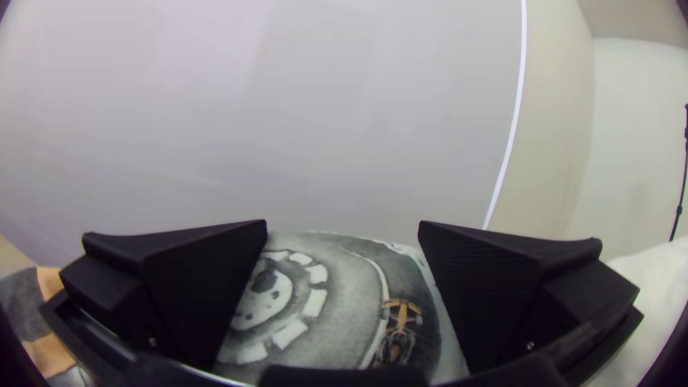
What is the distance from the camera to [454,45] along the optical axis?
1.232ft

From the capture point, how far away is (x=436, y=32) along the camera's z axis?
356 millimetres

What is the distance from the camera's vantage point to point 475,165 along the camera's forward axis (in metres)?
0.46

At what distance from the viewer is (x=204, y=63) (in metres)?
0.25

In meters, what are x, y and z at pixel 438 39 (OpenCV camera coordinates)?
(0.159, -0.212, 0.360)

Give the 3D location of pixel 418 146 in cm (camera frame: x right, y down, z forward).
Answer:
(12.1, -2.9, 38.8)

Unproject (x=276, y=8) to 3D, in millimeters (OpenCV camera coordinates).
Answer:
(-88, -201, 264)

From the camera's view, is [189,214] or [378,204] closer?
[189,214]

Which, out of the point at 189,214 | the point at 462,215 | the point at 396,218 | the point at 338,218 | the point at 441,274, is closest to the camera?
the point at 441,274

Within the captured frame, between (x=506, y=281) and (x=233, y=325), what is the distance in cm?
8.6

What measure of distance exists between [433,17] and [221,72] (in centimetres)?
34.7

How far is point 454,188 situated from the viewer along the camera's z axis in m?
0.44

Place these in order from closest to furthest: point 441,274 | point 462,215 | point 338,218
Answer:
point 441,274 → point 338,218 → point 462,215

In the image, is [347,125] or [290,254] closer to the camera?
[290,254]

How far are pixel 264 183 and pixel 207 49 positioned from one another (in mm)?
190

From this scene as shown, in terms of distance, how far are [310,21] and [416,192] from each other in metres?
0.32

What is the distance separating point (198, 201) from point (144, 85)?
0.17 m

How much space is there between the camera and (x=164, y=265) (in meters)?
0.04

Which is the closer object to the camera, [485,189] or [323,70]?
[323,70]

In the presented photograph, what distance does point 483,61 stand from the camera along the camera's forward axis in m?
0.41

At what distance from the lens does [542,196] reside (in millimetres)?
443

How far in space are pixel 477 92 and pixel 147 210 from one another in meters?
0.59

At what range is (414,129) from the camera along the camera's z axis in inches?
14.90
